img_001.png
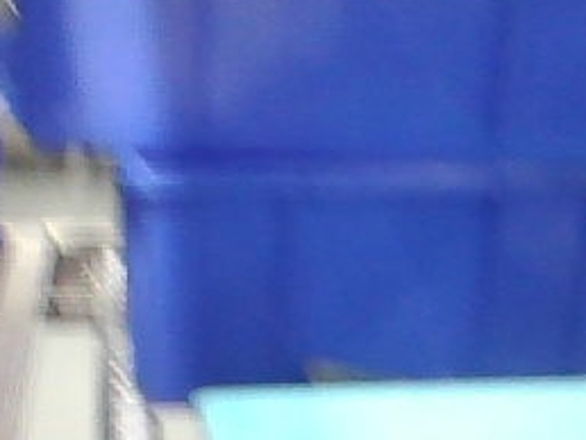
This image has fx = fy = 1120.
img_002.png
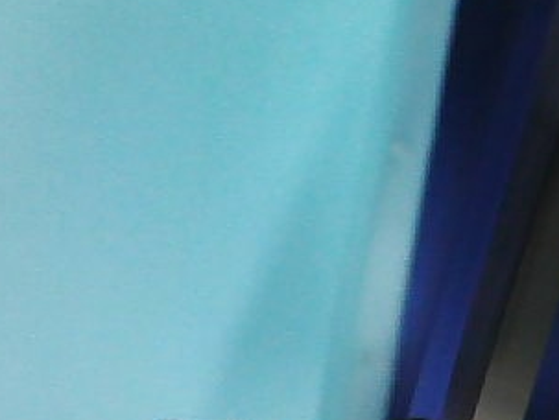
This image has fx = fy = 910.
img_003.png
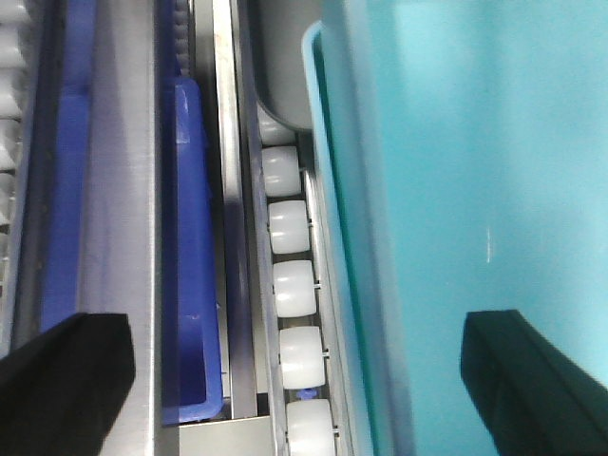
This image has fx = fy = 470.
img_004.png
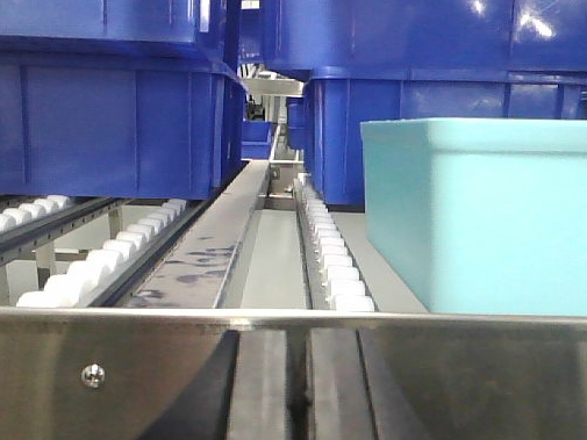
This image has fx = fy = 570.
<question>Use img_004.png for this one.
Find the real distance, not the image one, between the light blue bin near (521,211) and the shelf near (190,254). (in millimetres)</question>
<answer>Around 220 mm, point to point.</answer>
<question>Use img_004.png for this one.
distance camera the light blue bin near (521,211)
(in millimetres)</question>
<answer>Its depth is about 285 mm.</answer>
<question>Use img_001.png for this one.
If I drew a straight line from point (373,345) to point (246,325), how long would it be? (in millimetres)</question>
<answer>It's about 86 mm.</answer>
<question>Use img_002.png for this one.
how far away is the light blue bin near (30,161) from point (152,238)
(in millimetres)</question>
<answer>approx 31 mm</answer>
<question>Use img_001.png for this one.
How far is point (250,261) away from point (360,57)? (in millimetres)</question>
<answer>Estimated: 141 mm.</answer>
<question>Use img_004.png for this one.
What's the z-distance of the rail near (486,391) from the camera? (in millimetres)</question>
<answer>Roughly 246 mm.</answer>
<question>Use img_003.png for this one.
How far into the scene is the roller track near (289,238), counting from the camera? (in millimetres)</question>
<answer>Roughly 287 mm from the viewpoint.</answer>
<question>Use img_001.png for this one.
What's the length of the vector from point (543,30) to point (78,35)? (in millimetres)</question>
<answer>Best guess: 277 mm.</answer>
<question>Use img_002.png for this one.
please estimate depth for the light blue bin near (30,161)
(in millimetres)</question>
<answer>197 mm from the camera.</answer>
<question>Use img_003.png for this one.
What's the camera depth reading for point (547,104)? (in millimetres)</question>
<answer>Depth: 204 mm.</answer>
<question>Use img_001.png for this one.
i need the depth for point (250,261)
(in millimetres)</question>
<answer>About 703 mm from the camera.</answer>
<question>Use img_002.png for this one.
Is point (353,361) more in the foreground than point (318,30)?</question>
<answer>Yes.</answer>
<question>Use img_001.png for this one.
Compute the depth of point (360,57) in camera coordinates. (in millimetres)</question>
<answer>It's roughly 690 mm from the lens.</answer>
